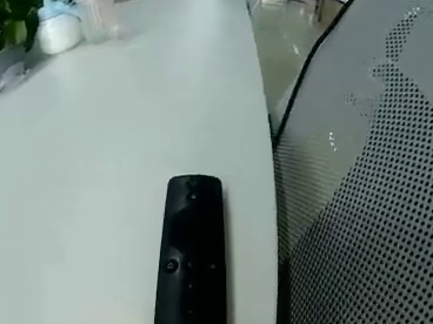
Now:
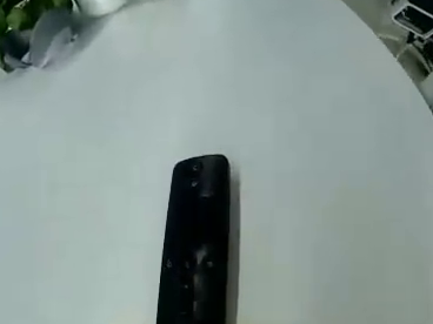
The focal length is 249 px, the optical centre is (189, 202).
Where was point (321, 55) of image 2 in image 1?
[164, 90]
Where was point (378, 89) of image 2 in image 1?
[201, 114]
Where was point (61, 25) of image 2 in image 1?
[17, 59]
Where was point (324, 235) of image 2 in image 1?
[66, 229]
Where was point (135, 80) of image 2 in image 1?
[27, 113]
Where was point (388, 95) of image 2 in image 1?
[211, 118]
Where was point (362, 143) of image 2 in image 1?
[141, 161]
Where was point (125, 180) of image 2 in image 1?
out of view
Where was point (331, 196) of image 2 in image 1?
[85, 201]
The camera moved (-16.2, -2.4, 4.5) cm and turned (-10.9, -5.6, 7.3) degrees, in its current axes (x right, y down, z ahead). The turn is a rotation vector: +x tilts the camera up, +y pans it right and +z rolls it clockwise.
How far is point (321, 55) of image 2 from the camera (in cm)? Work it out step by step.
Match in image 1: (164, 90)
Lens distortion: too large to triangulate
Estimated depth: about 20.0 cm
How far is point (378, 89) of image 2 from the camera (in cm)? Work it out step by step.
Match in image 1: (201, 114)
Lens distortion: too large to triangulate
Estimated depth: about 17.0 cm
